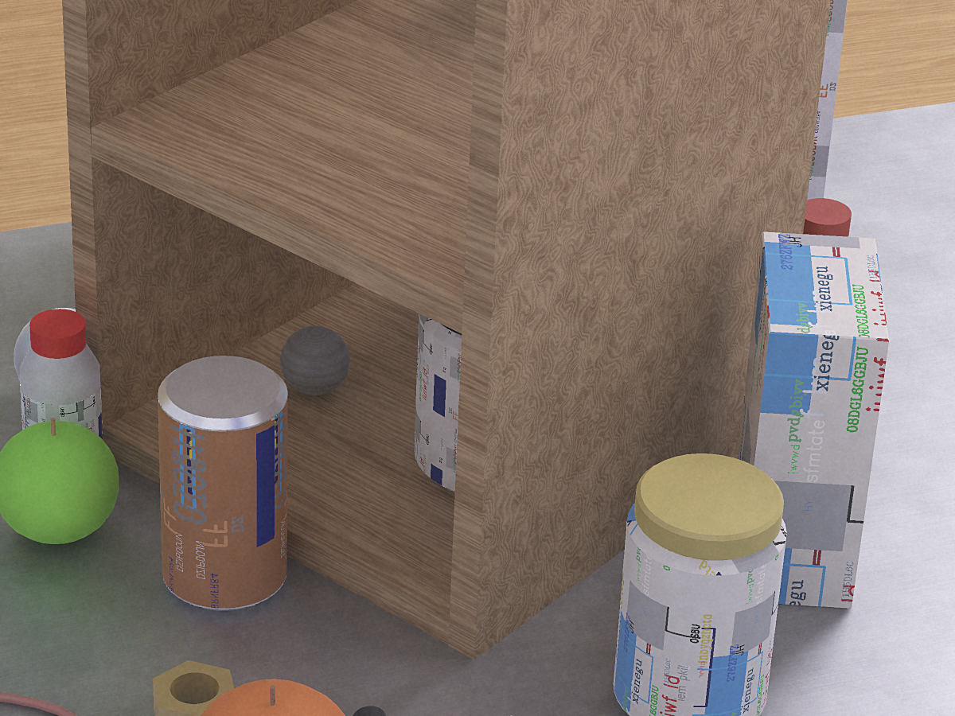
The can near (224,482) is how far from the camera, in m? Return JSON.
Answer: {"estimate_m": 1.45}
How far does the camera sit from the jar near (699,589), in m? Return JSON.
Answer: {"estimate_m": 1.37}
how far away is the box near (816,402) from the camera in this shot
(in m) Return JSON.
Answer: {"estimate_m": 1.45}
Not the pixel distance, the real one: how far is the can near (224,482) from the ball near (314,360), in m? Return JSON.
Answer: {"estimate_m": 0.18}
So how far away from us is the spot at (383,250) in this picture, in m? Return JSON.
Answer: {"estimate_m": 1.41}
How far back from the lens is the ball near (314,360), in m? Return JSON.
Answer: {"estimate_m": 1.62}
